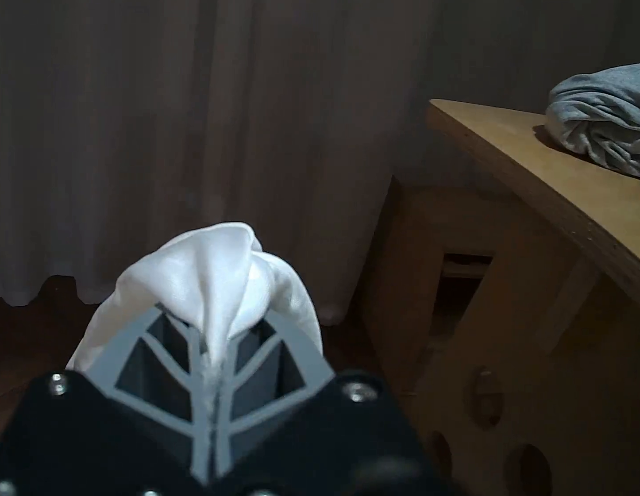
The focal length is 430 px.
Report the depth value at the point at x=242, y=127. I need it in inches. Approx. 34.4 inches.
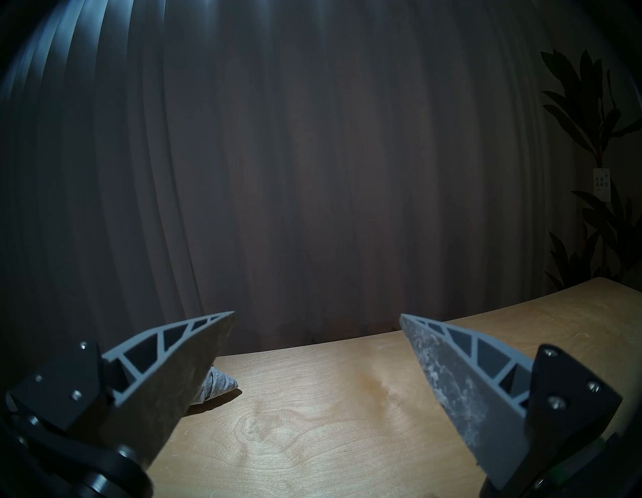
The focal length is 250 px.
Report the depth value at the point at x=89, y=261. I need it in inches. Approx. 36.2 inches.
